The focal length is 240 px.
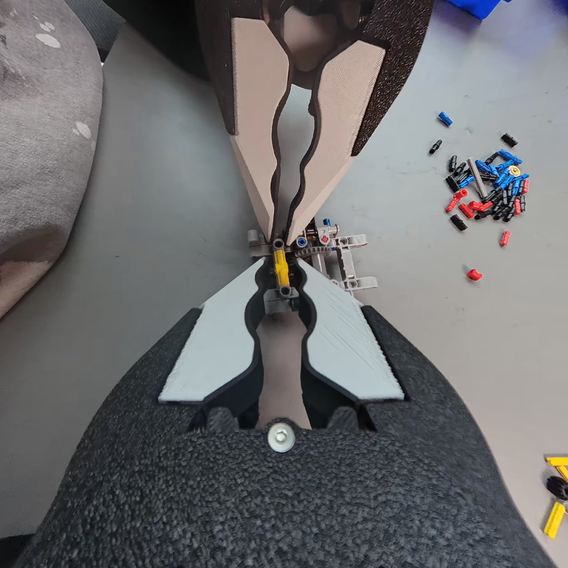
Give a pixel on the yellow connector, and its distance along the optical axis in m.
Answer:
[281, 267], 0.149 m

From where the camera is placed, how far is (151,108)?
0.645 feet

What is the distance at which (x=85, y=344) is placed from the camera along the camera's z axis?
0.151m

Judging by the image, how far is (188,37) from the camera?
19.6 cm

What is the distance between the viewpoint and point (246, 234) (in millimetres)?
184

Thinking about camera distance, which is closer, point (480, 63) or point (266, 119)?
point (266, 119)

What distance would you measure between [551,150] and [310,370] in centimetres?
37.7

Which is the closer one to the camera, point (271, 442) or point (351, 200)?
point (271, 442)

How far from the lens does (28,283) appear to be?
14.7 cm

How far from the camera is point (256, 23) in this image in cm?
9.6

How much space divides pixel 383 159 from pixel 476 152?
104 millimetres

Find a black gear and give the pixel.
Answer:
(556, 492)

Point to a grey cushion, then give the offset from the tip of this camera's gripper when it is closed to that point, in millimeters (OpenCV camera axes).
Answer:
(40, 138), offset (-145, -72, -11)

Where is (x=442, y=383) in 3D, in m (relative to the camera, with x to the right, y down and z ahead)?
(0.045, 0.028, 0.067)

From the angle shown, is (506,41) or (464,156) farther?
(506,41)

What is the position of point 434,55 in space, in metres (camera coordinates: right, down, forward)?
(0.167, -0.254, 0.265)

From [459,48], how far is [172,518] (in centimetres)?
44.5

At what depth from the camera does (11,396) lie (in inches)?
5.46

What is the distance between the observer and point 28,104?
14.0 centimetres

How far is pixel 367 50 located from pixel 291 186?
105mm
